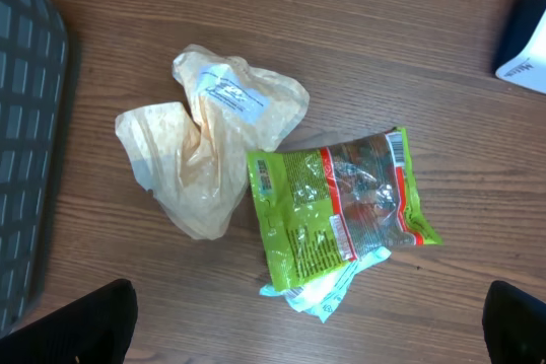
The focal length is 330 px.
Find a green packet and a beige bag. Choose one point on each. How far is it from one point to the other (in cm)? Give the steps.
Green packet: pixel (337, 197), depth ≈ 34.2 cm
Beige bag: pixel (249, 101), depth ≈ 31.5 cm
Offset in the image plane ≈ 12.7 cm
Depth offset = 34.2 - 31.5 = 2.7 cm
Straight-line distance = sqrt(offset in the image plane^2 + depth offset^2) = sqrt(12.7^2 + 2.7^2) = 13.0 cm
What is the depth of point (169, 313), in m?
0.38
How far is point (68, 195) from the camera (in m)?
0.36
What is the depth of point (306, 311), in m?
0.35
